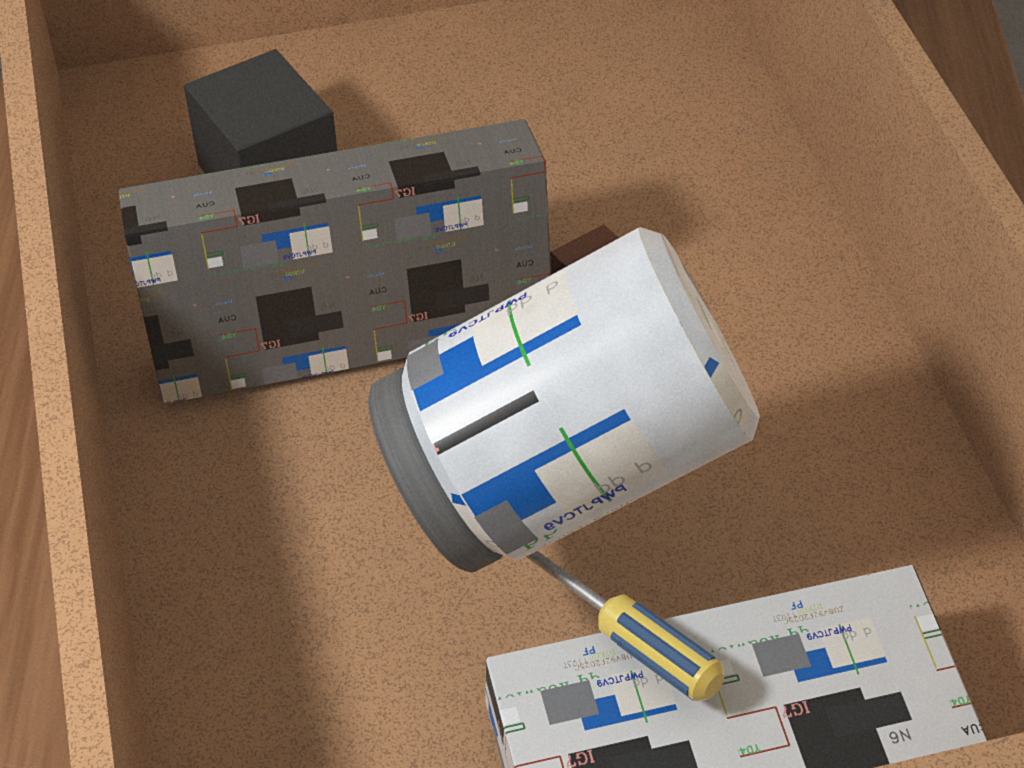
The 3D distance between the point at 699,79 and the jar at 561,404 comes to 0.396 metres.
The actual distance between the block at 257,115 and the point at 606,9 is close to 0.240 metres.
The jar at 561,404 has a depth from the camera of 0.635 metres.
